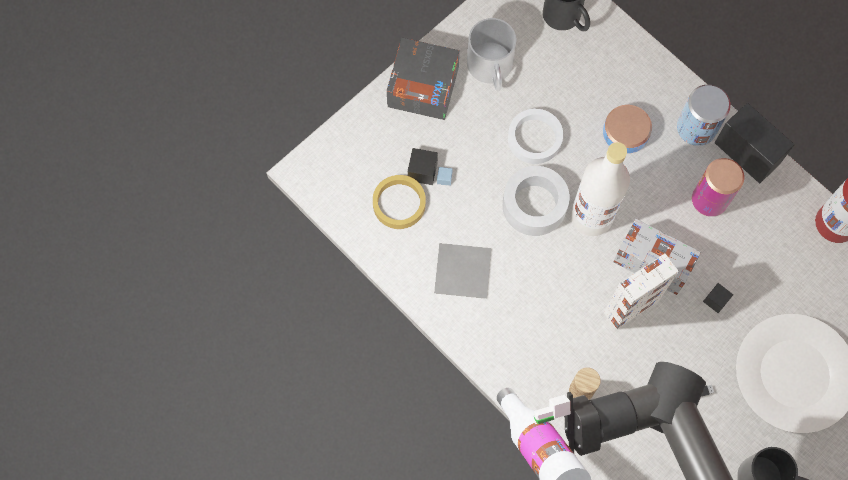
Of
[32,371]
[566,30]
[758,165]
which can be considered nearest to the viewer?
[758,165]

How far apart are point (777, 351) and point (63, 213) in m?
1.731

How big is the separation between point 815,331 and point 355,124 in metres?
0.890

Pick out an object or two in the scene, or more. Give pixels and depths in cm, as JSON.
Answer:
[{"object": "bottle", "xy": [540, 442], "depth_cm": 171.0}]

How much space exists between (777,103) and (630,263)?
1.142m

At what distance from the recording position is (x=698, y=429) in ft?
5.748

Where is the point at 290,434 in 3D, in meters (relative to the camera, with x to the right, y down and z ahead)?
(-0.305, 0.444, 2.795)

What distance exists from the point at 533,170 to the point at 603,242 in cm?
17.8

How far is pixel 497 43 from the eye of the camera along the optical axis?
2288 mm

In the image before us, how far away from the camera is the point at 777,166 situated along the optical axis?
86.96 inches

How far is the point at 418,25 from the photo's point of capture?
10.256 feet

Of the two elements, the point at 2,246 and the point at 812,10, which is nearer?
the point at 2,246

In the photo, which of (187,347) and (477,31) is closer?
(477,31)

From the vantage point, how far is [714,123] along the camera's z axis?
83.87 inches

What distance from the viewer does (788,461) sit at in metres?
1.977

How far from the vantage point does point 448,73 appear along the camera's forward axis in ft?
7.197

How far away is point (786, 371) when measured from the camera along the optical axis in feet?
6.863

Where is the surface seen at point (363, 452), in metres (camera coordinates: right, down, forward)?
(-0.137, 0.483, 2.782)
